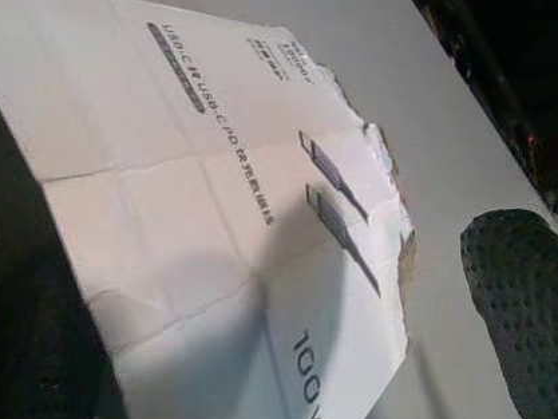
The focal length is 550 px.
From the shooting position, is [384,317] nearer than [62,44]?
No

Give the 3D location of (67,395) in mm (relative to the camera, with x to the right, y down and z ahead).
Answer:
(-27, 24, 69)

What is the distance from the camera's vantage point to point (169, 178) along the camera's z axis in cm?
9.1

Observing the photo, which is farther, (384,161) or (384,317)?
(384,161)

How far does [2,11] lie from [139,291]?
0.151 ft

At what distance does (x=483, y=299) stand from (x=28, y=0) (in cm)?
8.9

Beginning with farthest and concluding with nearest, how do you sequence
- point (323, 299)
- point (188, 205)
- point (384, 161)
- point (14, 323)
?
point (384, 161)
point (323, 299)
point (188, 205)
point (14, 323)

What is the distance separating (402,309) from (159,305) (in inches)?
3.98

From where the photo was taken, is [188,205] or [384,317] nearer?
[188,205]

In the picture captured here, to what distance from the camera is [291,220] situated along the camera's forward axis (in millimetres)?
119

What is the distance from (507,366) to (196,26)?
93 millimetres

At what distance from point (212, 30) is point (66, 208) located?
7.2cm

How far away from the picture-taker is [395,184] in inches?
7.54

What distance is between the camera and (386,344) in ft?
0.469

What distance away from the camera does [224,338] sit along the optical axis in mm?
89

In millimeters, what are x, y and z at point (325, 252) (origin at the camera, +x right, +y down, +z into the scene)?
(11, 10, 127)

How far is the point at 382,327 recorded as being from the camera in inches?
5.66

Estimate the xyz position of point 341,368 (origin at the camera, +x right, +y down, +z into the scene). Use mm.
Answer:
(14, 35, 120)

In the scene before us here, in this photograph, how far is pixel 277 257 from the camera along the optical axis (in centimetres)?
10.9

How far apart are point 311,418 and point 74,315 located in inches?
2.11

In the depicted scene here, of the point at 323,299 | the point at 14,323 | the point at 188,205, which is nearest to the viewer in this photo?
the point at 14,323

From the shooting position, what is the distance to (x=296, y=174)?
13.0 centimetres

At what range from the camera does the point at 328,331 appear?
0.387 ft
